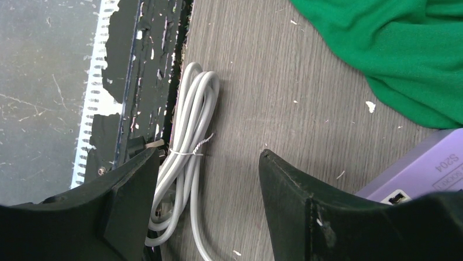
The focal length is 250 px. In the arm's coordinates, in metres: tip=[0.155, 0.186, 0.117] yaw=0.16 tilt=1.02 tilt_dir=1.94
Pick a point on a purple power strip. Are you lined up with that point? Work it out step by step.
Purple power strip: at (425, 172)
Spot straight below the gripper: (244, 153)
Gap right in the image ≈ 0.137 m
Gap up in the image ≈ -0.014 m
Image right, in the arm's axes = (cos(yaw), sin(yaw)) = (cos(0.16), sin(0.16)) = (0.987, 0.159)
Image up, in the arm's axes = (-sin(yaw), cos(yaw)) = (-0.159, 0.987)
Move = gap right × image right + gap up × image up = 0.137 × (0.987, 0.159) + (-0.014) × (-0.159, 0.987) = (0.137, 0.008) m
Target = tip + move = (0.155, 0.186) + (0.137, 0.008) = (0.292, 0.194) m
Distance to move = √(0.137² + 0.008²) = 0.137 m
Lined up (within 0.02 m)? 0.137 ≥ 0.02, so no
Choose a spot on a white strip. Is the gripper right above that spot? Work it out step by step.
White strip: at (100, 103)
Spot straight below the gripper: (244, 153)
Gap right in the image ≈ -0.185 m
Gap up in the image ≈ 0.064 m
Image right, in the arm's axes = (cos(yaw), sin(yaw)) = (cos(0.16), sin(0.16)) = (0.987, 0.159)
Image up, in the arm's axes = (-sin(yaw), cos(yaw)) = (-0.159, 0.987)
Move = gap right × image right + gap up × image up = -0.185 × (0.987, 0.159) + 0.064 × (-0.159, 0.987) = (-0.193, 0.034) m
Target = tip + move = (0.155, 0.186) + (-0.193, 0.034) = (-0.038, 0.220) m
Distance to move = √((-0.193)² + 0.034²) = 0.196 m
Lined up (within 0.02 m)? 0.196 ≥ 0.02, so no
